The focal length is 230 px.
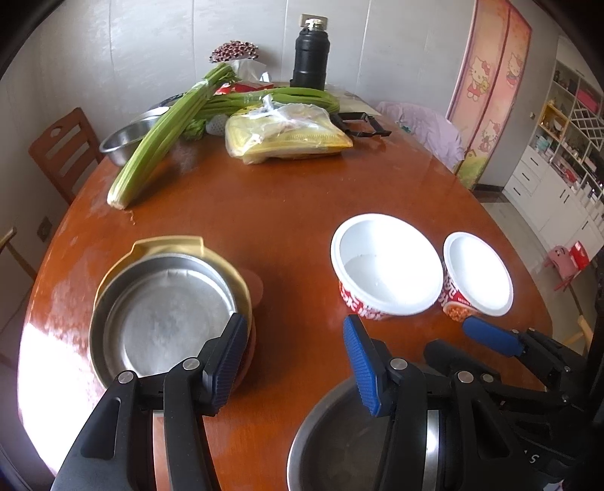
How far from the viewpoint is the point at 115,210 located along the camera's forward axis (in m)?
0.286

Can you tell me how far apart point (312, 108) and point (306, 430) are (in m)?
0.532

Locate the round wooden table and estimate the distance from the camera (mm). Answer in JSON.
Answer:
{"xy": [302, 211], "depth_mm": 301}

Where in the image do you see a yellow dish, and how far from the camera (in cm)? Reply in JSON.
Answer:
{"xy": [165, 243], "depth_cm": 19.2}

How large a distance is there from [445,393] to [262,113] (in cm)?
44.5

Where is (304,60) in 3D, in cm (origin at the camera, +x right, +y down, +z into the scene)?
(1.9, -57.3, 49.6)

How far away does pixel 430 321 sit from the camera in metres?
0.214

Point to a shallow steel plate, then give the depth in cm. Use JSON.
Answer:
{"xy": [162, 321], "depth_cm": 17.0}

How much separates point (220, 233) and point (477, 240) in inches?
12.40

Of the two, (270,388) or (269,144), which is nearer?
(270,388)

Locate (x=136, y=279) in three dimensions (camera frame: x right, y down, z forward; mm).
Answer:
(-153, 20, 182)

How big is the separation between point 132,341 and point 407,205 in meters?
0.394

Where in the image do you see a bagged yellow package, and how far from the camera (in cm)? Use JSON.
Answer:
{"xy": [290, 136], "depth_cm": 34.5}

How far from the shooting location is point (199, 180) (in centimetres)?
33.3

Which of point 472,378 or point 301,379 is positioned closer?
point 472,378

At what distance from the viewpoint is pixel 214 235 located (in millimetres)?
266

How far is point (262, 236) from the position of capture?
0.884 feet

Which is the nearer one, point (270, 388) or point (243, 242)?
point (270, 388)

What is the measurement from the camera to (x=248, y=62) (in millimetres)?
443

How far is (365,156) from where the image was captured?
41.9cm

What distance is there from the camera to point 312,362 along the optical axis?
0.187 meters

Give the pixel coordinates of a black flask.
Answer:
[310,56]
